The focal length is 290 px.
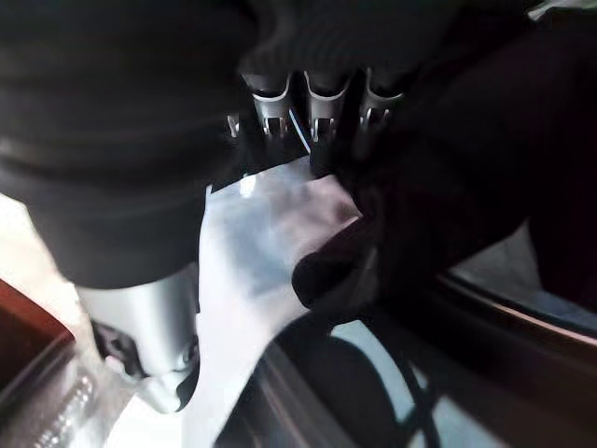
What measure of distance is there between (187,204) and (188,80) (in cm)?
2.5

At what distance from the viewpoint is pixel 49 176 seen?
51 millimetres

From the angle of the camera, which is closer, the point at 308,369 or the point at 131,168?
the point at 131,168

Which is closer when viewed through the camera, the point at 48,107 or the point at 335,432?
the point at 48,107

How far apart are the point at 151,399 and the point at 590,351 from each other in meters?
0.135

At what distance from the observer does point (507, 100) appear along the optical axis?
122mm

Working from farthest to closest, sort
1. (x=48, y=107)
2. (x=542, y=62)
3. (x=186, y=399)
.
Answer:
(x=542, y=62) > (x=186, y=399) > (x=48, y=107)

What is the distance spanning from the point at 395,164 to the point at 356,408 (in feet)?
0.318

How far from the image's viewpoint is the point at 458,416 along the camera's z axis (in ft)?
0.308

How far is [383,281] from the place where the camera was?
119mm

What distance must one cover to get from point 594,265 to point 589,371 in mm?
43

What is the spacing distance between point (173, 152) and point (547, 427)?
4.99 inches

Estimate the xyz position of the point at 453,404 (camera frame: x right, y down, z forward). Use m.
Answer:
(0.055, 0.054, 0.096)

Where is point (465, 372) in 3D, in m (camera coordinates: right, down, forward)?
(0.062, 0.046, 0.101)

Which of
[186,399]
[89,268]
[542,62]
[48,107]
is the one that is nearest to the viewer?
[48,107]

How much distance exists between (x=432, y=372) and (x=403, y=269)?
0.038m

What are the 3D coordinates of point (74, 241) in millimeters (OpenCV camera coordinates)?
(-43, 1, 61)

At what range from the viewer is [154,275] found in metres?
0.071

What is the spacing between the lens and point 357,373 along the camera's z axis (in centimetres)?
10.2

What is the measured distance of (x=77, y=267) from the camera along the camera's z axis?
2.58 inches

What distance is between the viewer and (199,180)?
0.204ft

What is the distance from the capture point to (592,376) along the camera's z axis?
0.289 feet

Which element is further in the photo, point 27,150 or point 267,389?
point 267,389
